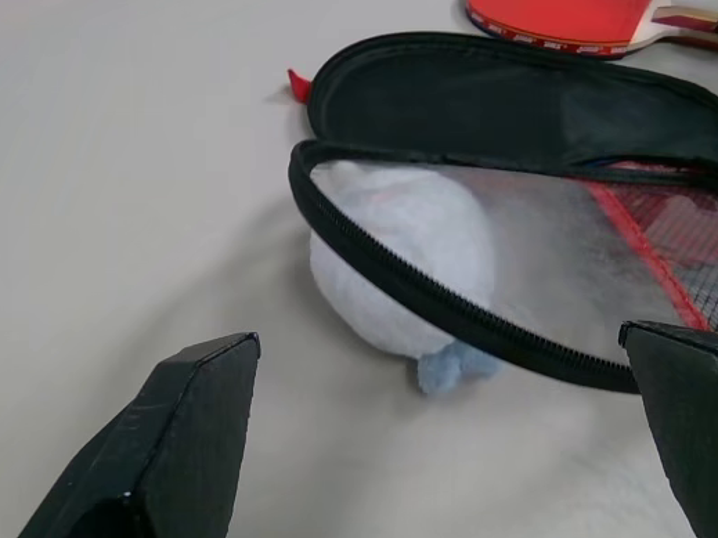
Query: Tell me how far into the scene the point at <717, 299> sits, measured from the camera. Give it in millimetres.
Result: 207 mm.
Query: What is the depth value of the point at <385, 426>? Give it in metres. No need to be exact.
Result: 0.19 m.
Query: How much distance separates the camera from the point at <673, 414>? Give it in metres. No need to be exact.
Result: 0.08 m.
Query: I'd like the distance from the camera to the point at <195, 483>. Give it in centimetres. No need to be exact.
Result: 7 cm.
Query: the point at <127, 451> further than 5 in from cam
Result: No.
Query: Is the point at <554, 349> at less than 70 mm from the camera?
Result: No.
